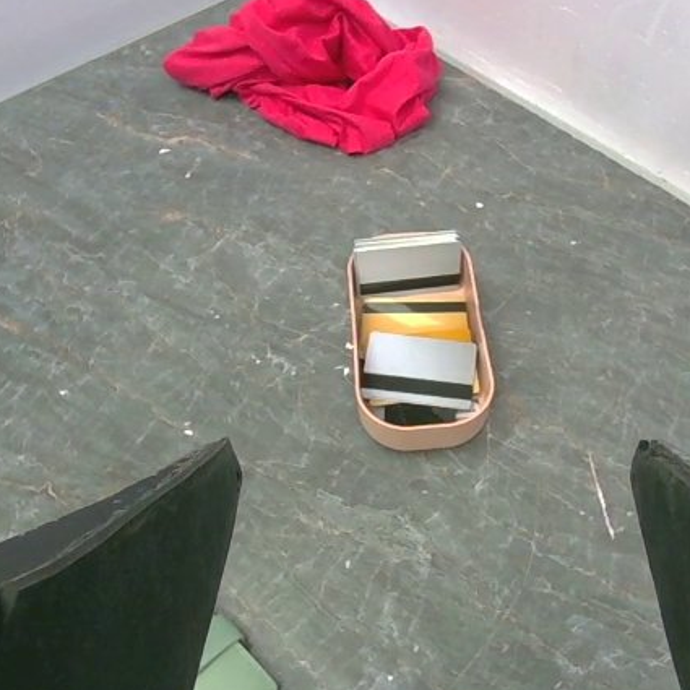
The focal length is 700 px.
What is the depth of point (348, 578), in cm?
47.6
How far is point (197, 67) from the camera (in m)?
0.734
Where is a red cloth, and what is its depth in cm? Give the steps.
Location: (336, 73)
Endpoints: (230, 22), (427, 111)
Size in pixels = √((427 - 230)² + (111 - 22)²) = 216 px
Real size ≈ 21.9 cm
Depth = focal length × real size / size in pixels = 700 × 21.9 / 216 = 71.0 cm
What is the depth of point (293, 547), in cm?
48.6
